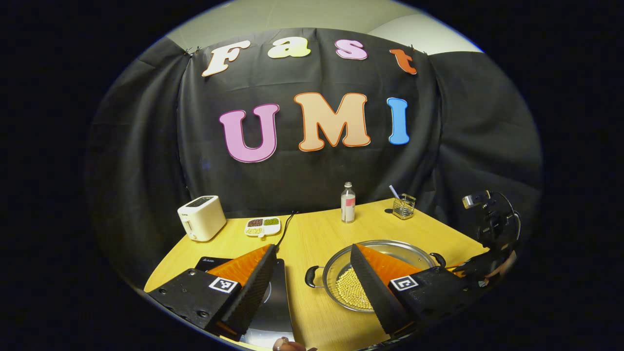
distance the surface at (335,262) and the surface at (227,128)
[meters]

My estimate is 0.77 meters.

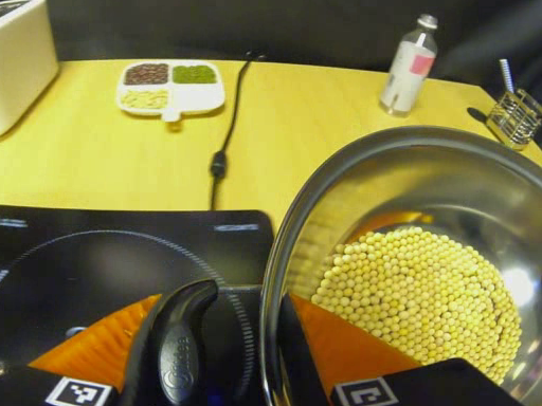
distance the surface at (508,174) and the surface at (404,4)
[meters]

My estimate is 0.48 meters.

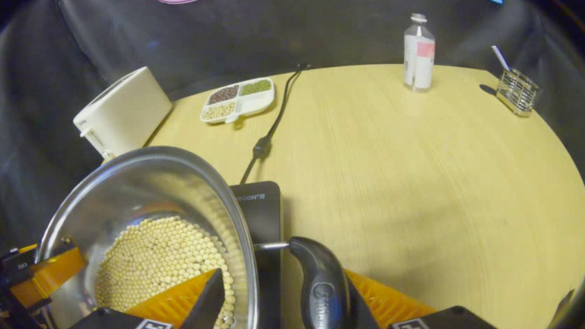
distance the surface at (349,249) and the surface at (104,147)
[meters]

My estimate is 0.48 meters.

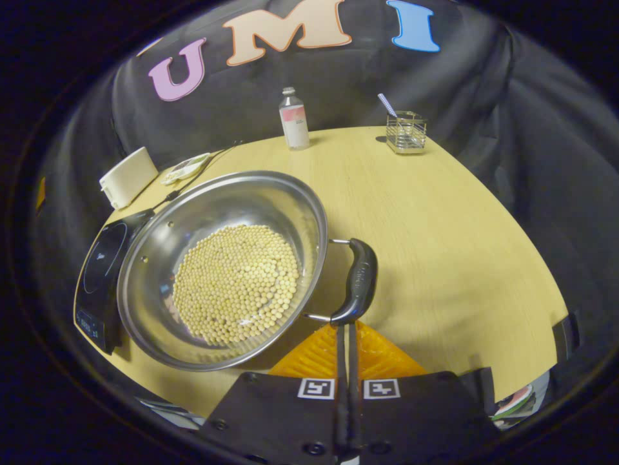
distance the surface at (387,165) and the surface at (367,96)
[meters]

My estimate is 0.34 meters.

